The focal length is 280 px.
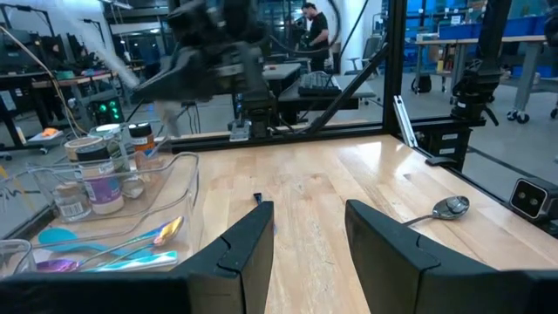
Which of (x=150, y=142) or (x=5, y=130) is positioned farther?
(x=5, y=130)

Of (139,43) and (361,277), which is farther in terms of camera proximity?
(139,43)

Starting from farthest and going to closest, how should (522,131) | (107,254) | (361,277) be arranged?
(522,131) > (107,254) > (361,277)

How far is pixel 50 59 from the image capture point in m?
3.554

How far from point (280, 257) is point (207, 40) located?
0.287 meters

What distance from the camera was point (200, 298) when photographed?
0.125 feet

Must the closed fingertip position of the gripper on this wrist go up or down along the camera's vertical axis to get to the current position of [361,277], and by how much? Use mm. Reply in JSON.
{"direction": "down", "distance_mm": 18}

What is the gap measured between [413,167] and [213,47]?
1.468 feet

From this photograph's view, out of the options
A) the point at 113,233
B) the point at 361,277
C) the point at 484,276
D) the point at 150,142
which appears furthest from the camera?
the point at 150,142

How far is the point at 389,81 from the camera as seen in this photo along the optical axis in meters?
0.737

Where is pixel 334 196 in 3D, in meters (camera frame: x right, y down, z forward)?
(0.091, 0.063, 0.487)

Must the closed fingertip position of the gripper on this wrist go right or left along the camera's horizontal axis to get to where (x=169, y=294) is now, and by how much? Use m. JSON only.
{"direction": "left", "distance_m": 0.024}

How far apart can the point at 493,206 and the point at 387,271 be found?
464mm

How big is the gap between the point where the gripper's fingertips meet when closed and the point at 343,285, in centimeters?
23.9

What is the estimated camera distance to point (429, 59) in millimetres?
4726

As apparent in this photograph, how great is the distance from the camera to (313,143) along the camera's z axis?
75.4 cm

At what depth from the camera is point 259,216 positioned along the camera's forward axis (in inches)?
3.50

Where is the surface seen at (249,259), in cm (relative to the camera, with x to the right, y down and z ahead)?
(-0.7, 2.3, 6.4)

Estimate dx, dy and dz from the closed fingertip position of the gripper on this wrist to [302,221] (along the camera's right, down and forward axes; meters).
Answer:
(0.021, 0.073, 0.317)

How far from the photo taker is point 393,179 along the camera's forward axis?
53.1cm

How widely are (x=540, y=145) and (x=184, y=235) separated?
3.365m

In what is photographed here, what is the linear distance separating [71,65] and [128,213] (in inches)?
173.36

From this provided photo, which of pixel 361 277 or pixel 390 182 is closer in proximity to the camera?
pixel 361 277

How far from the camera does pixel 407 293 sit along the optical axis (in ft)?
0.206

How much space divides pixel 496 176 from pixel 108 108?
4.755 metres

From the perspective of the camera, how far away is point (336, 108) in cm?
74.9

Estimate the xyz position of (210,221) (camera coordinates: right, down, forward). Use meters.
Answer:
(-0.111, 0.097, 0.441)
